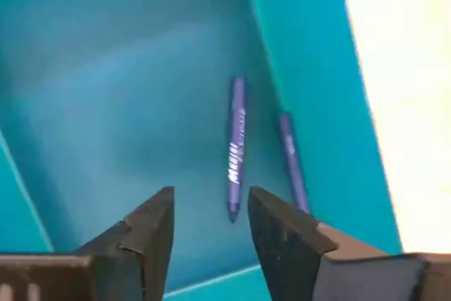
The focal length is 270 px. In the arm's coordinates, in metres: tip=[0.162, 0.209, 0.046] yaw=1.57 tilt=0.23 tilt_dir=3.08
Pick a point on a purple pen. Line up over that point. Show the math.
Purple pen: pixel (235, 145)
Spot straight below the gripper: (206, 171)
Offset right in the image ~ 0.017 m
Offset up in the image ~ 0.017 m
Image right, in the arm's axes = (cos(yaw), sin(yaw)) = (cos(1.57), sin(1.57)) = (0.001, 1.000)
Image up, in the arm's axes = (-sin(yaw), cos(yaw)) = (-1.000, 0.001)
Move = offset right * image right + offset up * image up = 0.017 * (0.001, 1.000) + 0.017 * (-1.000, 0.001) = (-0.017, 0.017) m
Goal = tip + move = (0.162, 0.209) + (-0.017, 0.017) = (0.145, 0.226) m
Distance to move = sqrt((-0.017)**2 + 0.017**2) = 0.024 m
Already lined up (within 0.02 m)? 0.024 >= 0.02, so no
